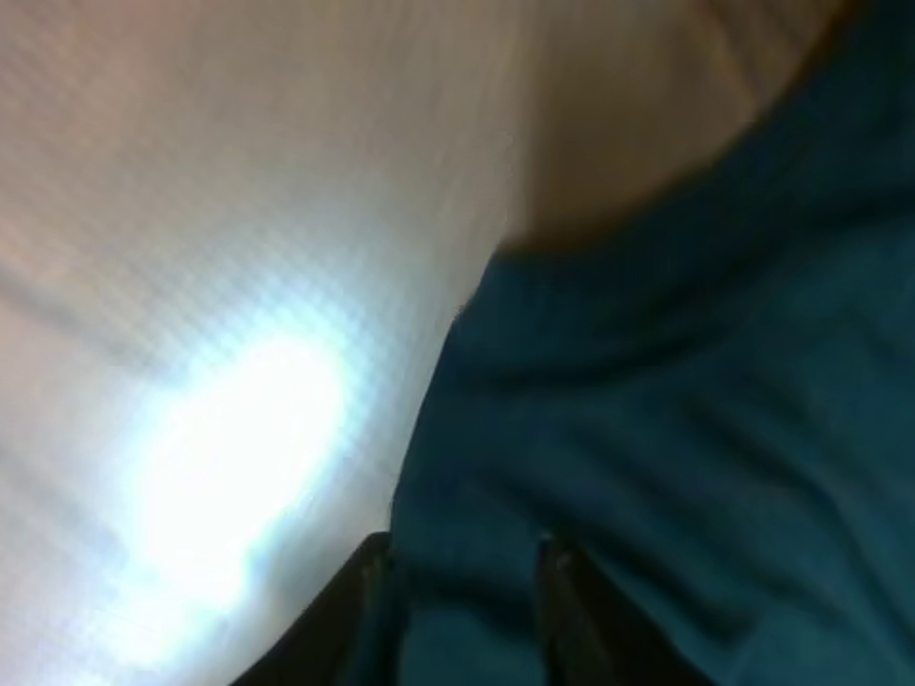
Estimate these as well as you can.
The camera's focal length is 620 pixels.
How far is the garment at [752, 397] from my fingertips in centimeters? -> 14.7
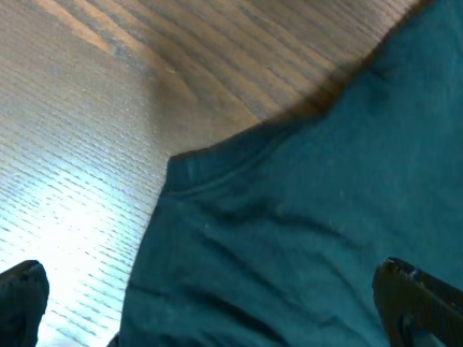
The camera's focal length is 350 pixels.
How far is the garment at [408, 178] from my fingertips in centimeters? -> 21.6
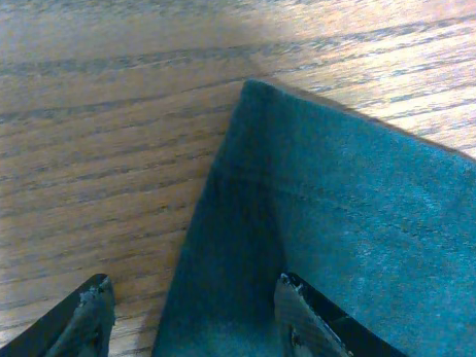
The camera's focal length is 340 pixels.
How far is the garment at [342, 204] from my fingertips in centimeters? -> 5.1
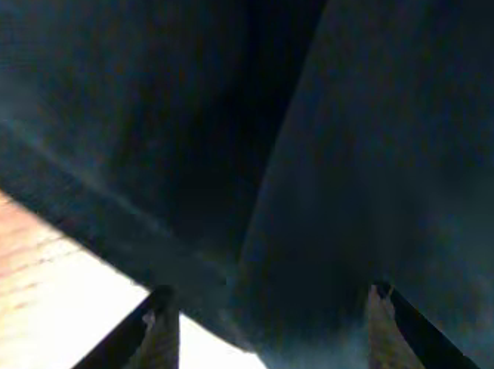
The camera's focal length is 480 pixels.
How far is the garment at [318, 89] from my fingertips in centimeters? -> 5.5
